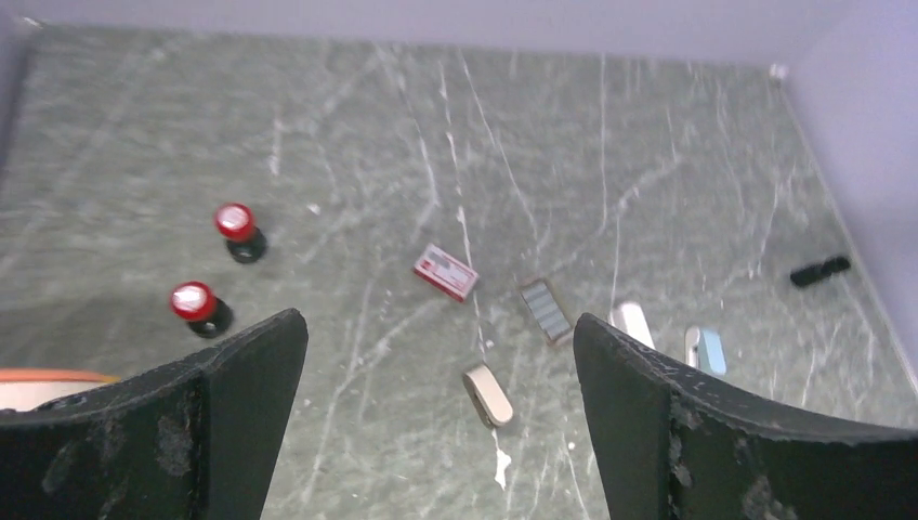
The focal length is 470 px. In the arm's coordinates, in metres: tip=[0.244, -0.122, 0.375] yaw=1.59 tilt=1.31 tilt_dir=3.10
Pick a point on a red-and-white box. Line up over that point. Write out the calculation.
Red-and-white box: pixel (441, 270)
Where the gripper would land: (374, 420)
Offset right in the picture: about 0.062 m
Offset up in the picture: about 0.166 m
Picture right, in the arm's axes = (cos(yaw), sin(yaw)) = (cos(1.59), sin(1.59)) = (-0.019, 1.000)
Picture up, in the arm's axes = (-sin(yaw), cos(yaw)) = (-1.000, -0.019)
Move = offset right * picture right + offset up * picture up = 0.062 * (-0.019, 1.000) + 0.166 * (-1.000, -0.019) = (-0.167, 0.059) m
Goal = tip + move = (0.244, -0.122) + (-0.167, 0.059) = (0.077, -0.063) m
Distance to move = sqrt((-0.167)^2 + 0.059^2) = 0.177 m
Already lined up (within 0.02 m)? 0.177 >= 0.02, so no
